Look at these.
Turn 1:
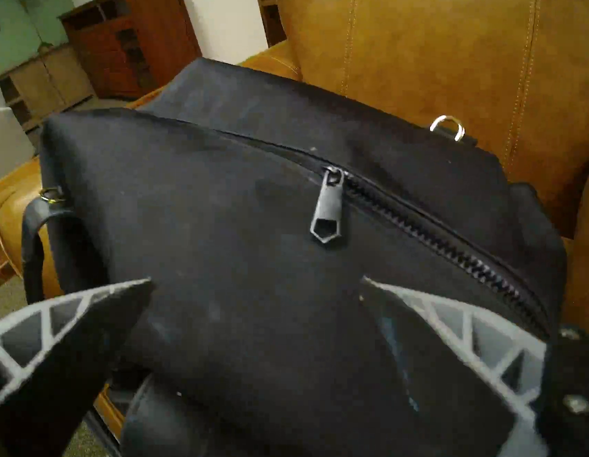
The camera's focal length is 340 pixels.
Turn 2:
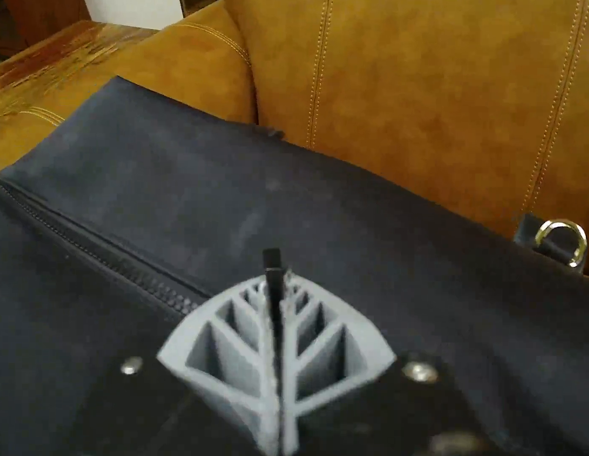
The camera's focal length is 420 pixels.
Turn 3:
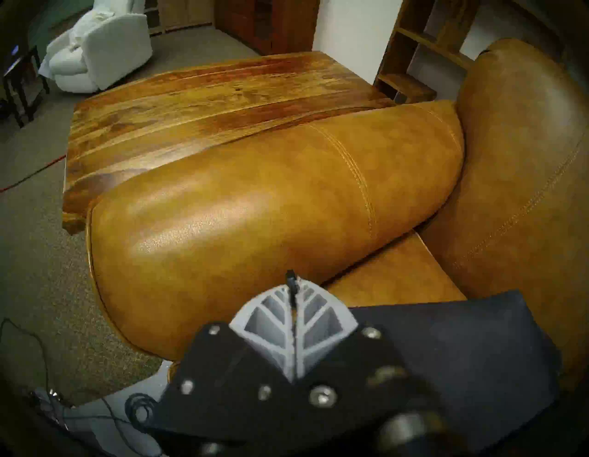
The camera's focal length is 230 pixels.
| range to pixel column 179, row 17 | 2343 millimetres |
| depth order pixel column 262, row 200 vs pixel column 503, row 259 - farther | pixel column 503, row 259 |
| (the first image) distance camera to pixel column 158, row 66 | 2317 millimetres |
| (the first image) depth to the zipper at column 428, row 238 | 163 millimetres |
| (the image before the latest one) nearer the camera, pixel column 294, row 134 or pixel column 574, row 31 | pixel column 574, row 31 |
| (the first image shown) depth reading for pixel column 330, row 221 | 166 millimetres |
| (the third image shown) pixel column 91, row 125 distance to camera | 591 millimetres |
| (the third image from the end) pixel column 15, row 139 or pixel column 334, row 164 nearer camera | pixel column 334, row 164 |
